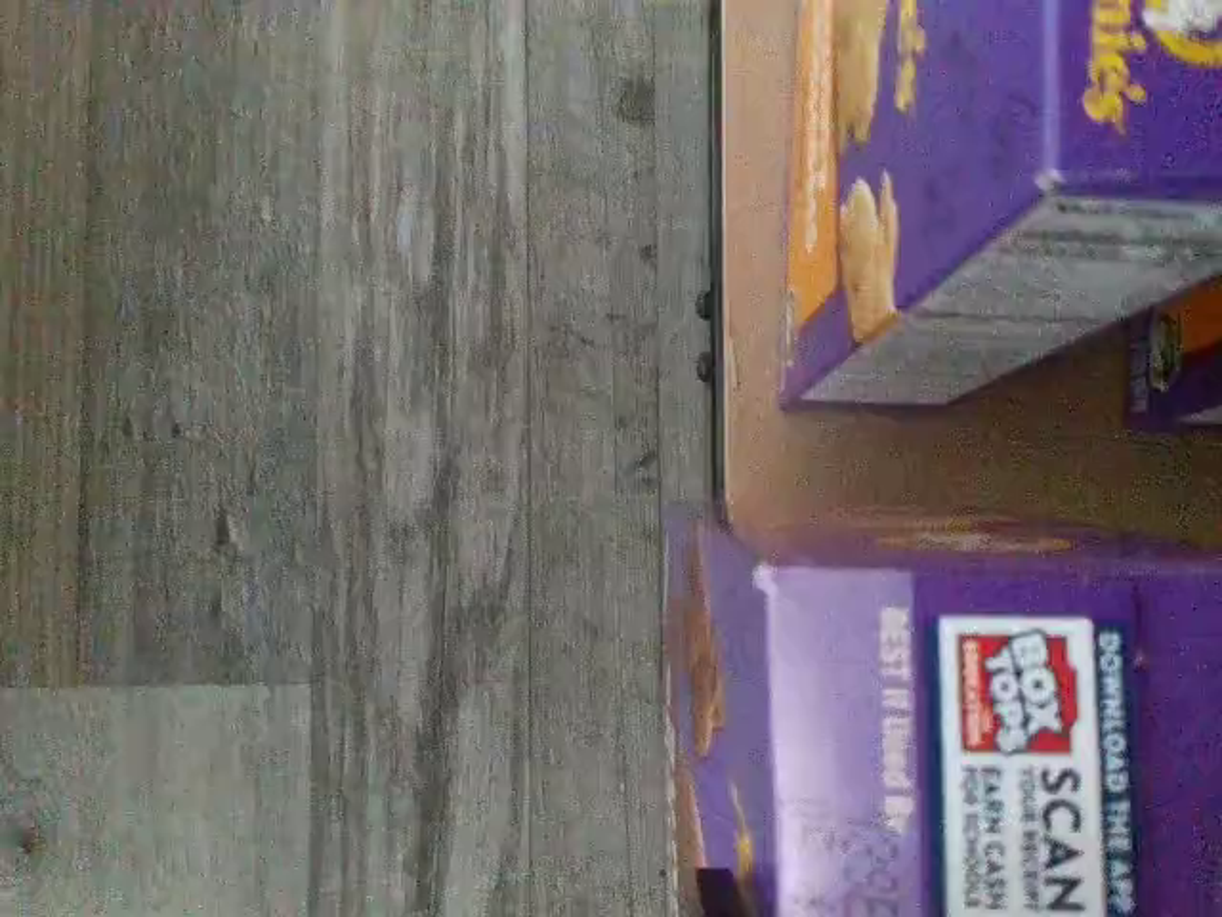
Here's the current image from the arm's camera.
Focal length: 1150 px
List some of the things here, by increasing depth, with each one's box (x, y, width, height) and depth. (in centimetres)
purple cracker box: [781, 0, 441, 407]; 17.3 cm
purple cracker box: [1128, 279, 94, 151]; 32.4 cm
brown cardboard box: [722, 0, 500, 544]; 35.1 cm

